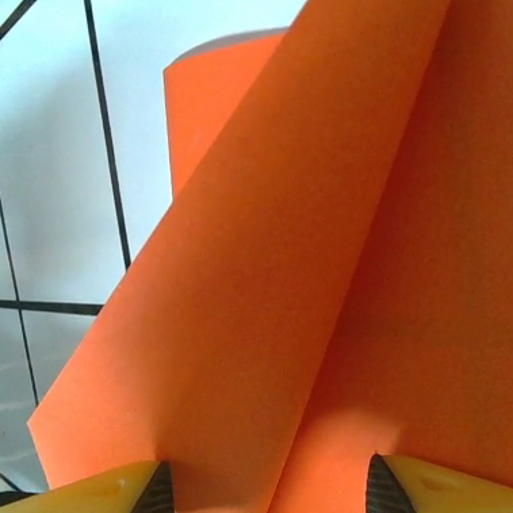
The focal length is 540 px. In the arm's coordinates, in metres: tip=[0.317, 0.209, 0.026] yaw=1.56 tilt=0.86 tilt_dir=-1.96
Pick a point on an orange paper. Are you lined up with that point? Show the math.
Orange paper: at (192, 374)
Going straight down, the gripper lands at: (288, 477)
Gap right in the image ~ -0.010 m
Gap up in the image ~ 0.020 m
Image right, in the arm's axes = (cos(yaw), sin(yaw)) = (cos(1.56), sin(1.56)) = (0.011, 1.000)
Image up, in the arm's axes = (-sin(yaw), cos(yaw)) = (-1.000, 0.011)
Move = gap right * image right + gap up * image up = -0.010 * (0.011, 1.000) + 0.020 * (-1.000, 0.011) = (-0.020, -0.010) m
New position = tip + move = (0.317, 0.209) + (-0.020, -0.010) = (0.297, 0.199) m
Distance to move = sqrt((-0.020)**2 + (-0.010)**2) = 0.022 m
Lined up (within 0.02 m)? 0.022 >= 0.02, so no
